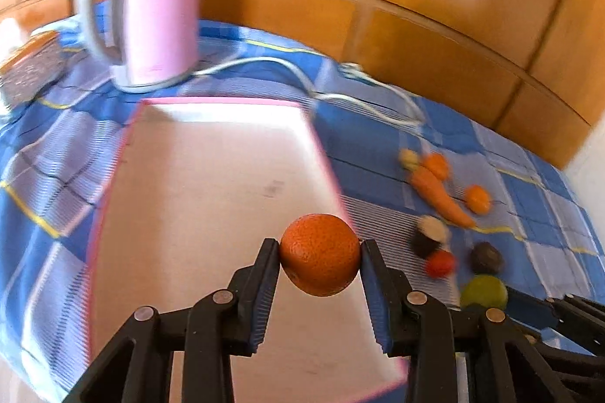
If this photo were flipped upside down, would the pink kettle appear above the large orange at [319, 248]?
no

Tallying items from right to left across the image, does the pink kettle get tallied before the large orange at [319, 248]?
no

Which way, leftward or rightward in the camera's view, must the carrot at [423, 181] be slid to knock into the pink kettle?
leftward

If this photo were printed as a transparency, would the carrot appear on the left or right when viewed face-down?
left

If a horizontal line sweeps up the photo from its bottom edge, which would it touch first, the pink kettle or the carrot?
the carrot

